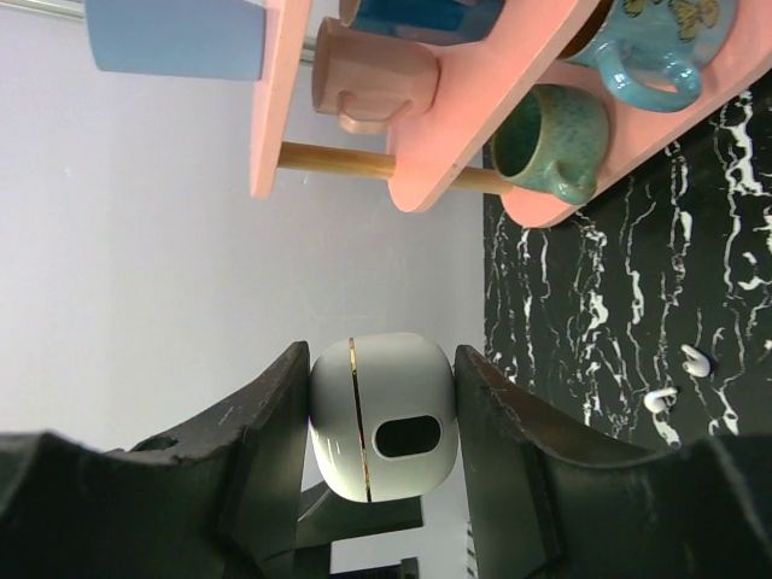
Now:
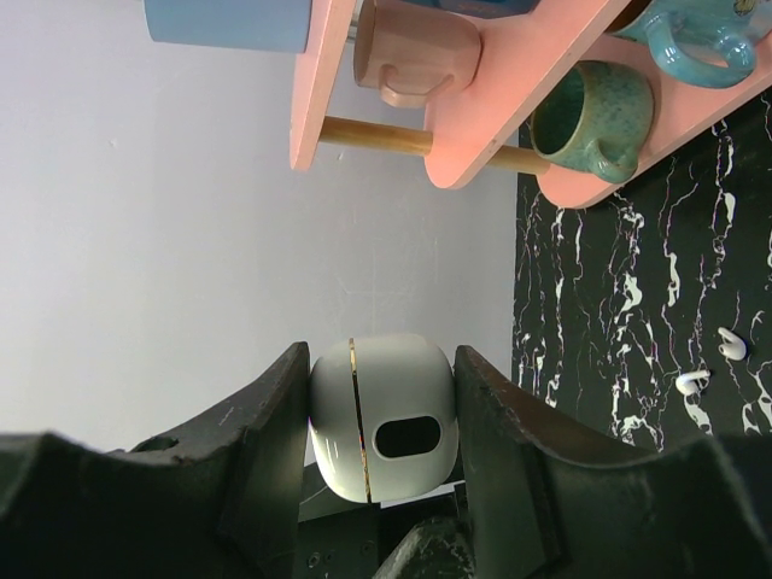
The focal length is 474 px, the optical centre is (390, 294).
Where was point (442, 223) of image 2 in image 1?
[409, 244]
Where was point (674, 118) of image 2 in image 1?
[629, 140]
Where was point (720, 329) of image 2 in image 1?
[684, 347]
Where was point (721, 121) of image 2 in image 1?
[674, 142]
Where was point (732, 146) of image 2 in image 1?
[686, 166]
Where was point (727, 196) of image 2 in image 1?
[684, 214]
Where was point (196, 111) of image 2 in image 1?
[154, 138]
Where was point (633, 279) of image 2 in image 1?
[599, 297]
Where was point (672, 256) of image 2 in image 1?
[635, 274]
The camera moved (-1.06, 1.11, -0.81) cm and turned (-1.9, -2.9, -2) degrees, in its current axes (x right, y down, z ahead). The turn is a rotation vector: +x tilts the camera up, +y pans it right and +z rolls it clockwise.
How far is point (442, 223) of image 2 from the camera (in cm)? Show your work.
In image 1: (409, 244)
Lens distortion: small
With the camera's turn undone = (409, 244) rotated by (1.9, 2.9, 2) degrees = (435, 229)
Shift in x = 435 - 442 = -7 px, too small to triangulate
Depth by eye ≈ 75.2 cm
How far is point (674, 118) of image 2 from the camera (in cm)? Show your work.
In image 1: (629, 140)
Lens distortion: small
With the camera's turn undone = (629, 140) rotated by (1.9, 2.9, 2) degrees = (669, 127)
Shift in y = 127 - 118 = 9 px, too small to triangulate
Depth by eye ≈ 43.5 cm
